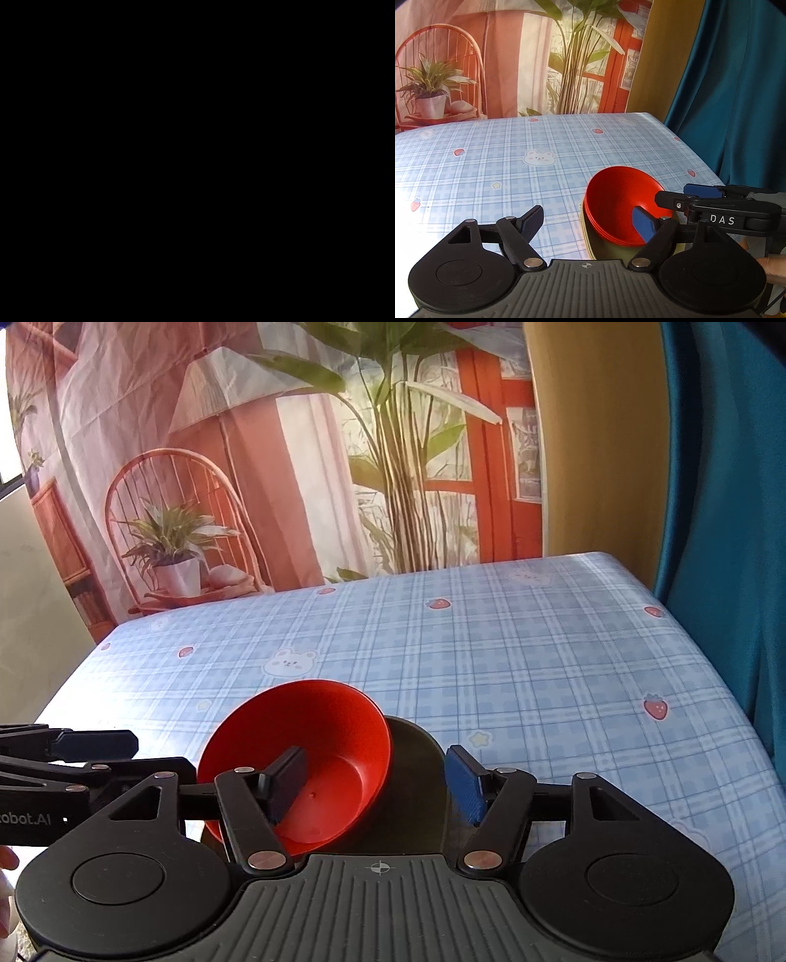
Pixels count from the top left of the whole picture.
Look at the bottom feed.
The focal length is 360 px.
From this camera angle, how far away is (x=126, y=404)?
1.518 feet

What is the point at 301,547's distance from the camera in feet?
2.120

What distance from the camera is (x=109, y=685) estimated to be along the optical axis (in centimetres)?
46.7

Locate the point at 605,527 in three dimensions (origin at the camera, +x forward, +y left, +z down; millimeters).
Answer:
(519, -401, -241)

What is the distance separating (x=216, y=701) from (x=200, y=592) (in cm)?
45.4

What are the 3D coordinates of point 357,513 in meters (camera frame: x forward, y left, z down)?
(0.581, 0.030, -0.257)

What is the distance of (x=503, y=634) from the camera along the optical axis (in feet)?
1.235

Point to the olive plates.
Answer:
(417, 780)

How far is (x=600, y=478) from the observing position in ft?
1.548

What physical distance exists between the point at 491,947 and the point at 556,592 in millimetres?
455

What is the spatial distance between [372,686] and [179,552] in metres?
0.588

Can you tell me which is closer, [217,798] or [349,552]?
[217,798]

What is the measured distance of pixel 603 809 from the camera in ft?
0.240

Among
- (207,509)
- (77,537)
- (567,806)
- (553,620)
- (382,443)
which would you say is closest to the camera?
(567,806)

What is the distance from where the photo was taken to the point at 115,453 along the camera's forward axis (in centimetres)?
53.6

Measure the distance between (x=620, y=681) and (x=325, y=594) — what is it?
1.343 feet

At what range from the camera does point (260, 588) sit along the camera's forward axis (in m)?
0.721

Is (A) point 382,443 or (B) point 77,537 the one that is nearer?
(A) point 382,443
